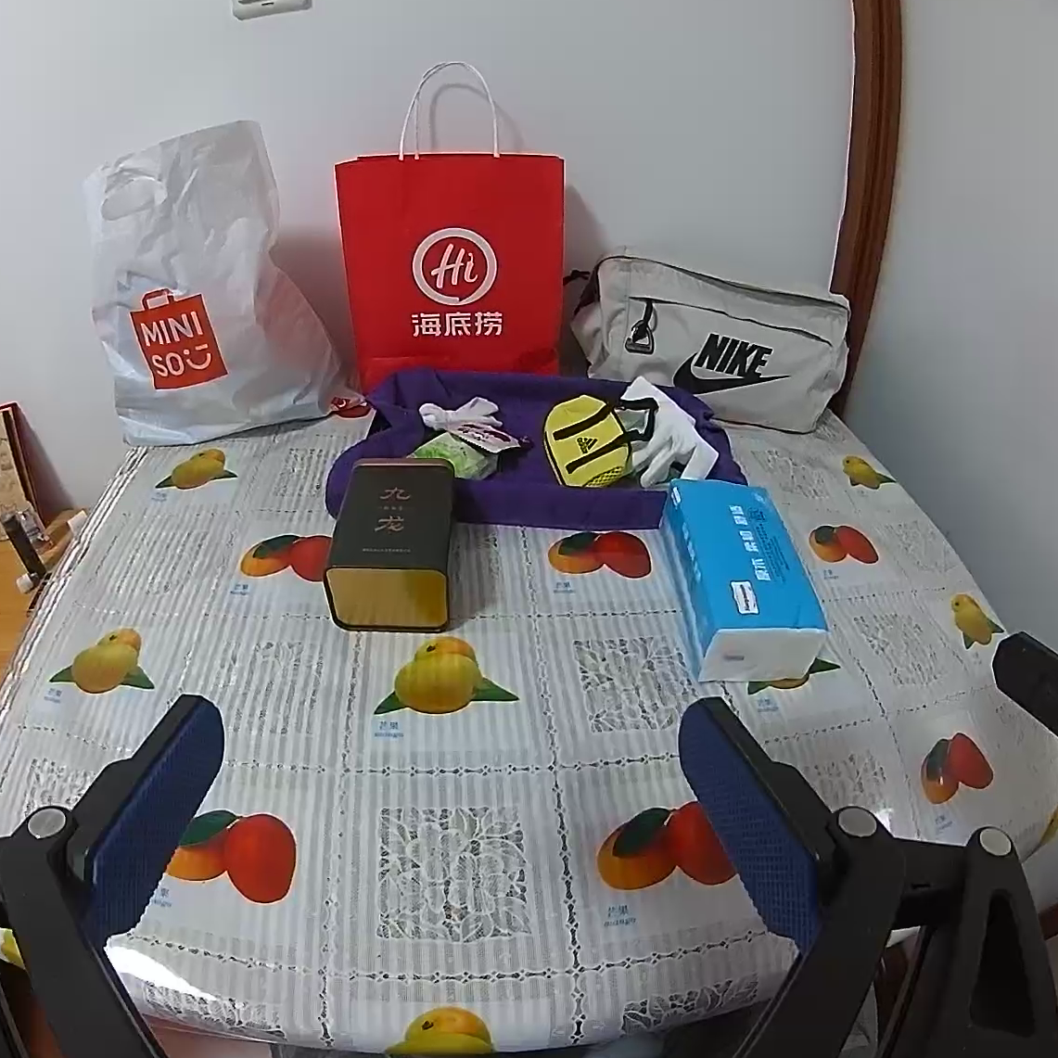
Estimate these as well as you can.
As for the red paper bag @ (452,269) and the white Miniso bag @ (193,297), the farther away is the red paper bag.
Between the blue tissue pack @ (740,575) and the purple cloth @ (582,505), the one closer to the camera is the blue tissue pack.
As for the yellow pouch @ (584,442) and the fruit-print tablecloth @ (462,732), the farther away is the yellow pouch.
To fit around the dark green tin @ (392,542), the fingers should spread eight centimetres.
